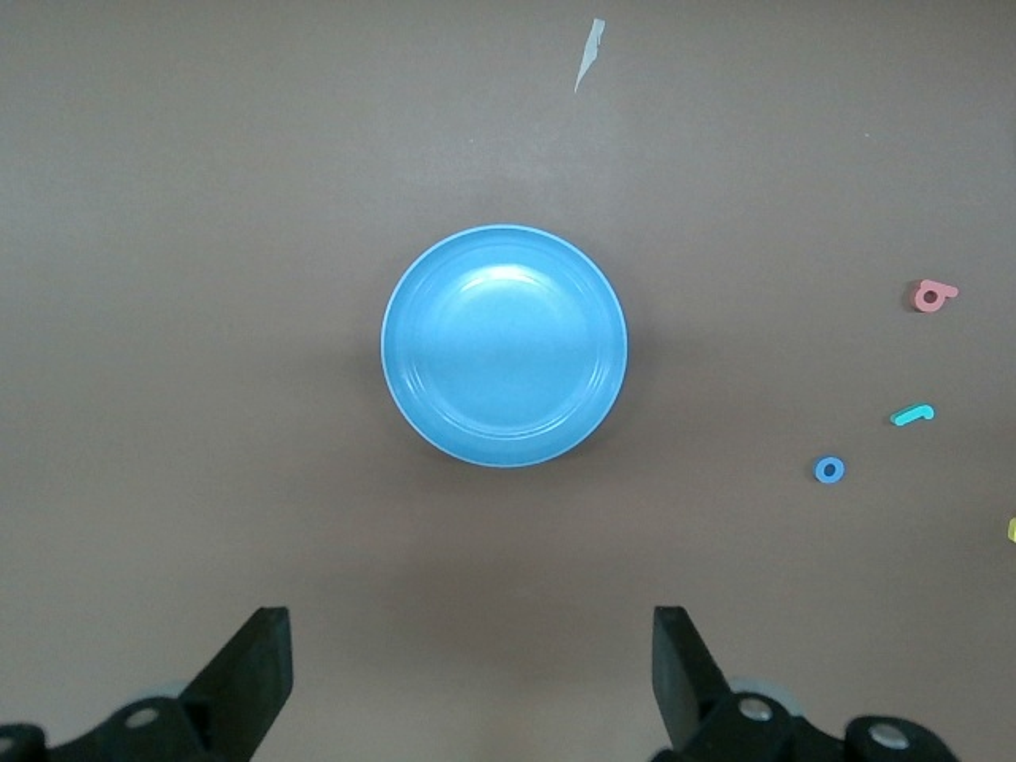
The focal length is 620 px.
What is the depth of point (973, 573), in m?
0.563
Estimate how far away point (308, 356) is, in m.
0.524
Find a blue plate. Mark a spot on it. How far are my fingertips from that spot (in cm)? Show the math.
Where the fingertips would meet: pixel (474, 620), depth ≈ 16.4 cm
Blue plate: pixel (505, 340), depth ≈ 51.3 cm
Ahead = object depth − fingertip depth = 51.3 − 16.4 = 34.9 cm
Right of the fingertips ≈ 0.4 cm
Down from the fingertips ≈ -10.2 cm
Total distance = √(ahead² + right² + down²) = √(34.9² + 0.4² + (-10.2)²) = 36.4 cm
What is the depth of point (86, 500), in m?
0.556
